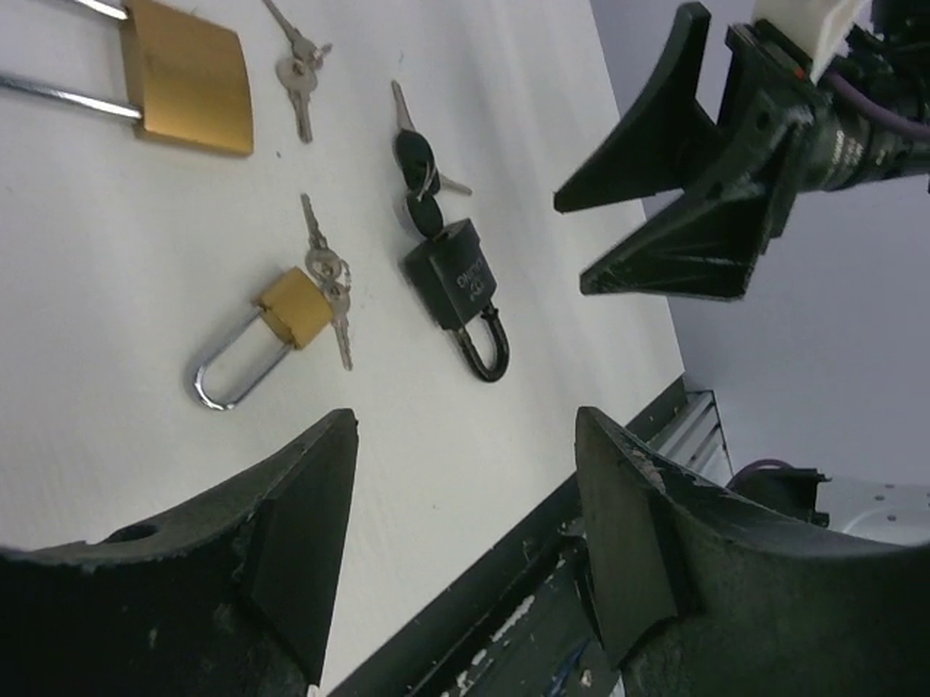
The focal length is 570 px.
**Question:** checking depth order, the brass padlock at (292, 305) or the black padlock at (446, 269) nearer the camera?
**Answer:** brass padlock

**Question:** Work out how far the black padlock at (446, 269) is from the brass padlock at (292, 305). I need it in cm. Round it. Digits only.
**Answer:** 10

**Question:** The brass padlock at (292, 305), length end to end, in cm? Round it. Digits only.
**Answer:** 7

**Question:** Tell me if the brass padlock at (292, 305) is wider than 4.8 cm. Return a boolean.
**Answer:** False

